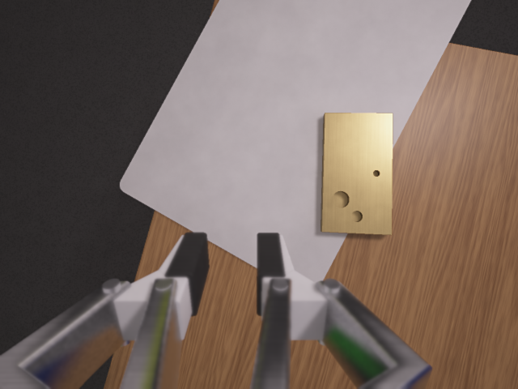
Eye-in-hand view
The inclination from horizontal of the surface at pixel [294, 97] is 0 degrees.
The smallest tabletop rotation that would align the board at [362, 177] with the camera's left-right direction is 88 degrees.
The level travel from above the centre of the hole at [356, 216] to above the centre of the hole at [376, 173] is 5 centimetres.
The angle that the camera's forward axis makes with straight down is 7 degrees.
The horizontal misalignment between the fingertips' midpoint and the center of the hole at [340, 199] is 9 centimetres.
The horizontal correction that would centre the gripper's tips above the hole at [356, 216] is 10 centimetres.
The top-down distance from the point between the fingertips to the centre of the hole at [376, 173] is 14 centimetres.
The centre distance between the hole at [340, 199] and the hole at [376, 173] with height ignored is 5 centimetres.
